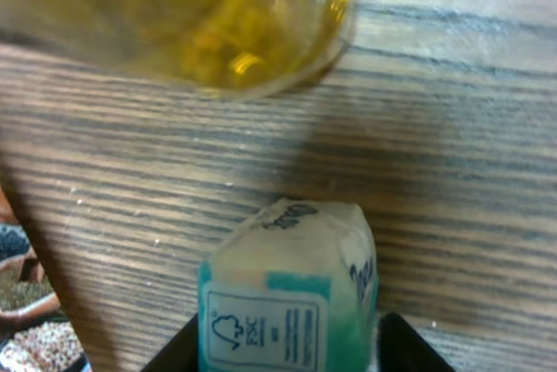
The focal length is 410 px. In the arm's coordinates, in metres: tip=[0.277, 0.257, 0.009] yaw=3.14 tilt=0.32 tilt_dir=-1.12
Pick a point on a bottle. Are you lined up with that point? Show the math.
Bottle: pixel (226, 23)
Going straight down, the gripper lands at: (310, 333)
Gap right in the image ~ -0.024 m
Gap up in the image ~ 0.072 m
Image right, in the arm's axes = (cos(yaw), sin(yaw)) = (cos(3.14), sin(3.14)) = (-1.000, 0.002)
Image up, in the arm's axes = (-sin(yaw), cos(yaw)) = (-0.002, -1.000)
Move = gap right * image right + gap up * image up = -0.024 * (-1.000, 0.002) + 0.072 * (-0.002, -1.000) = (0.024, -0.072) m
Target = tip + move = (0.277, 0.257) + (0.024, -0.072) = (0.301, 0.185) m
Distance to move = sqrt(0.024**2 + (-0.072)**2) = 0.076 m
Lined up (within 0.02 m)? 0.076 >= 0.02, so no
